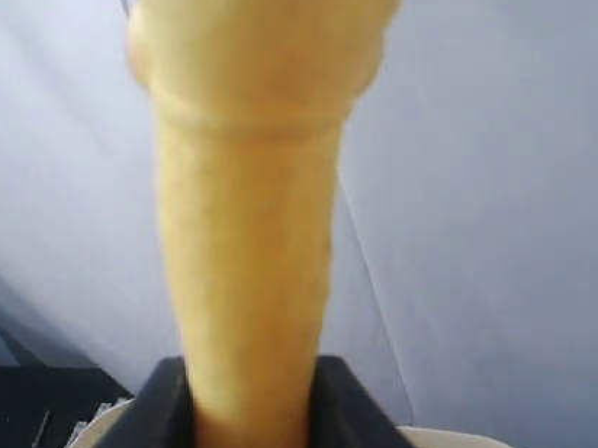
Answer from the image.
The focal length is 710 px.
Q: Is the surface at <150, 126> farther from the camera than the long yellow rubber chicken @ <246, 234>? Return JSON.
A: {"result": true}
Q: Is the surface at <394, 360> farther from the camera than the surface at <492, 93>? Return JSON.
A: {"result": true}
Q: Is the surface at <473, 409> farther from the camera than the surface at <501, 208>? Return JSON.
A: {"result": true}
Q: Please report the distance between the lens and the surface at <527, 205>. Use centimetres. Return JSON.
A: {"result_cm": 53.7}
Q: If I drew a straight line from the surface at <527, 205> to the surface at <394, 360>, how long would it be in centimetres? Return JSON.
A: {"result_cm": 23.1}
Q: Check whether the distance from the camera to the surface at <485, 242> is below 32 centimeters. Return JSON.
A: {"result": false}
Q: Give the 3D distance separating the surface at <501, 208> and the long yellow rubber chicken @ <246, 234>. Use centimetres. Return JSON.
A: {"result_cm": 48.8}
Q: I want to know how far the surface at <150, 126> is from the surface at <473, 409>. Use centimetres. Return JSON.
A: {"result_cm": 40.5}
